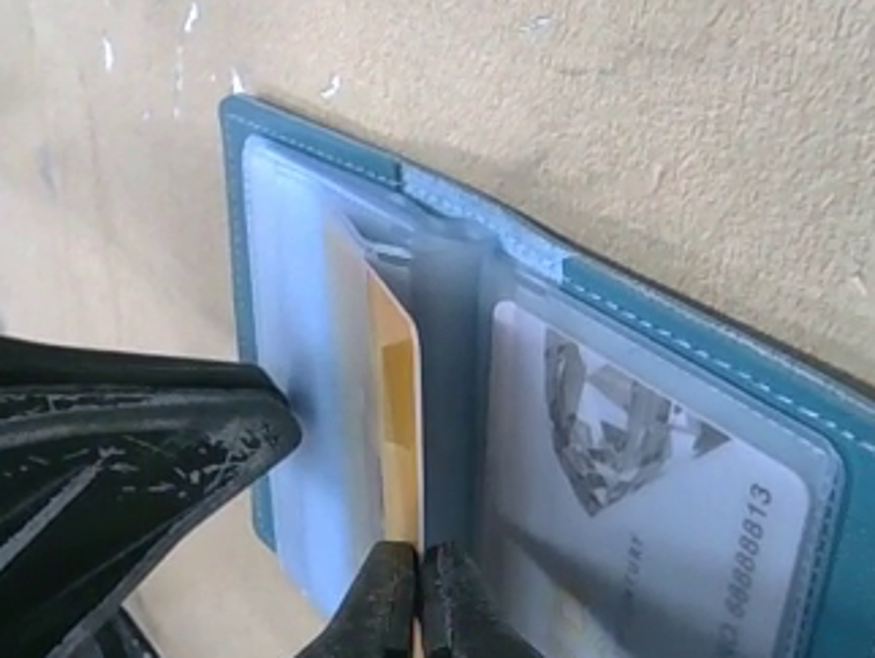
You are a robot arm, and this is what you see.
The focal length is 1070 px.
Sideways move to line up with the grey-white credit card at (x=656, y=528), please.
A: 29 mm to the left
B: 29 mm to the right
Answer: B: 29 mm to the right
